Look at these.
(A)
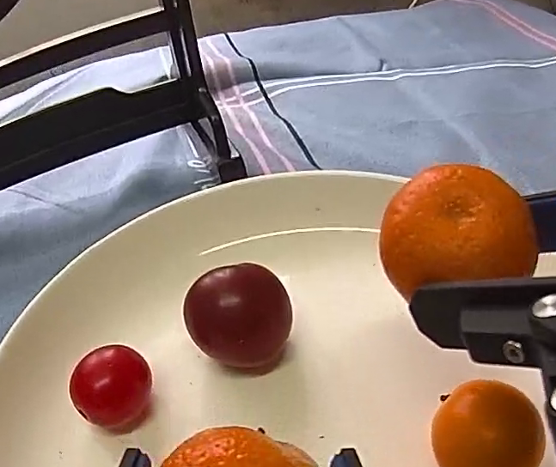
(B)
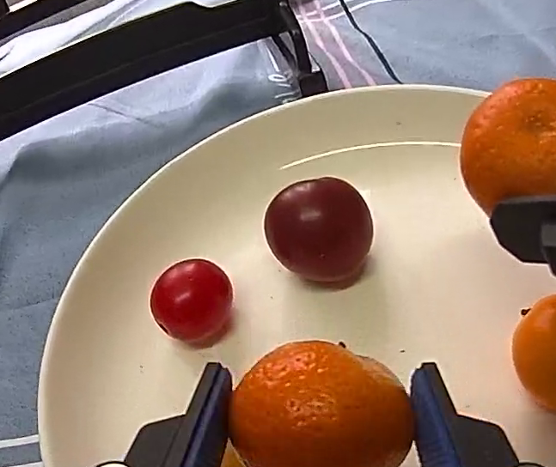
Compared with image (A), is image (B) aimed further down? yes
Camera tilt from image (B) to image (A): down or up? up
